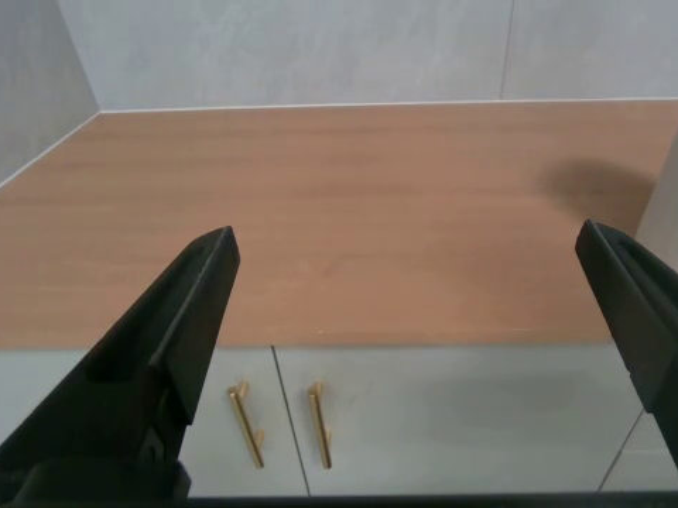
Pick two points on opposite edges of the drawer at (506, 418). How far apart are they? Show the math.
Actual size ~ 40.0 cm
Edges: (293, 422), (635, 417)
Size in the image = sqrt((635 - 293)**2 + (422 - 417)**2) = 342 px
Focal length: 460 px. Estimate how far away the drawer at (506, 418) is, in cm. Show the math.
Distance from the camera = focal length * actual size / size in the image = 460 * 40.0 / 342 = 53.8 cm
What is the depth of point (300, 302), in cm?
46.2
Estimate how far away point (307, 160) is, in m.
0.718
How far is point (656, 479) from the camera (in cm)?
62.7
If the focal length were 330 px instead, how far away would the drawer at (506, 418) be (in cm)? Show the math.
Distance from the camera = focal length * actual size / size in the image = 330 * 40.0 / 342 = 38.6 cm
